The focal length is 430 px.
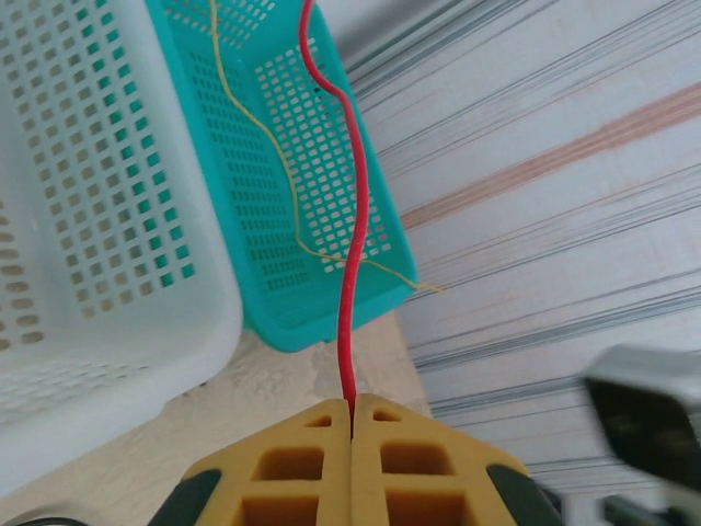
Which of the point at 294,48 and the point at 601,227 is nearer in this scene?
the point at 294,48

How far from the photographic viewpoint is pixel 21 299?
0.227 metres

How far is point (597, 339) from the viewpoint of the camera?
1.885 feet

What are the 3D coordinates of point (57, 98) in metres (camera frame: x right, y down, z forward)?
(-0.164, -0.092, 0.240)

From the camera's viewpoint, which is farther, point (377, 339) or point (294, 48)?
point (377, 339)

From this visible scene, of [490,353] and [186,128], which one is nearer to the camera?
[186,128]

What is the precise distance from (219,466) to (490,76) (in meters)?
0.654

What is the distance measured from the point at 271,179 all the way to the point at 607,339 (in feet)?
1.596

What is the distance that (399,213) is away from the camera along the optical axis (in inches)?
27.06

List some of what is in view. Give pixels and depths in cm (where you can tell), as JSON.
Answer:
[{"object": "white basket", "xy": [100, 219], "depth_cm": 23.5}, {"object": "teal basket", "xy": [323, 144], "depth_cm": 47.4}, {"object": "red cable", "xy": [359, 197]}, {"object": "pale yellow cable", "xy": [287, 169]}]

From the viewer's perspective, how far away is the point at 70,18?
237 mm

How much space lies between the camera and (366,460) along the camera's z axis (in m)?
0.065

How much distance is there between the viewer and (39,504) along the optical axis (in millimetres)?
210

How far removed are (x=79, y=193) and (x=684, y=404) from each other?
289mm

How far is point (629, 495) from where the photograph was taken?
1.883 ft

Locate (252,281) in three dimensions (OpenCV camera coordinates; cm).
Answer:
(-5.2, 1.1, 23.6)

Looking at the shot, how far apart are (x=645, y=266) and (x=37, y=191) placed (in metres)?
0.639

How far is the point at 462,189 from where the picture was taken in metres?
0.638
